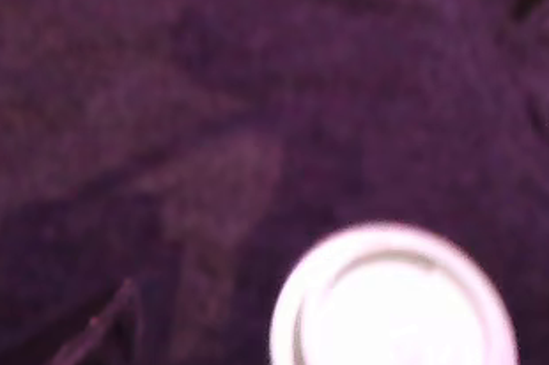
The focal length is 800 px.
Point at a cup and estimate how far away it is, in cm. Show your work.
Location: (394, 341)
Opposite edges: (271, 356), (518, 356)
Size in the image = 518 - 271 = 247 px
True size ≈ 3.5 cm
Distance = focal length · true size / size in the image = 800 · 3.5 / 247 = 11.3 cm
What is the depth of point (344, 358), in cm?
10.7
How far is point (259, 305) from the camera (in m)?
0.152
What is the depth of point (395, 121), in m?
0.176
